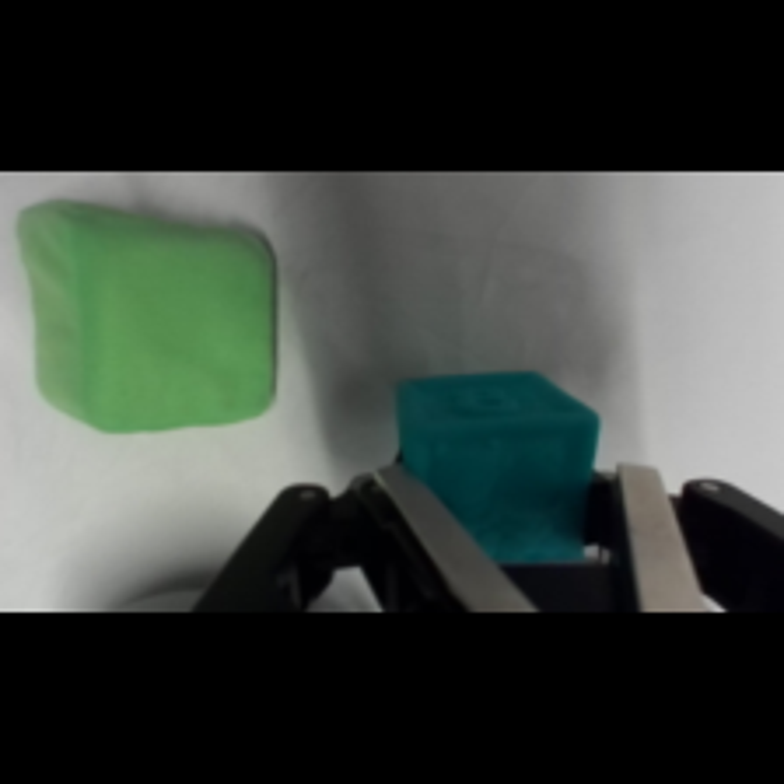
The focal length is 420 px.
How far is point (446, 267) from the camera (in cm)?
17.5
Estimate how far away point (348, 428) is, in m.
0.191
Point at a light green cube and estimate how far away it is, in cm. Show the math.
Pixel: (155, 316)
Endpoints: (33, 316), (274, 316)
Size in the image = 274 - 33 = 241 px
True size ~ 8.8 cm
Depth = focal length * true size / size in the image = 420 * 8.8 / 241 = 15.3 cm
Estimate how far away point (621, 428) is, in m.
0.192
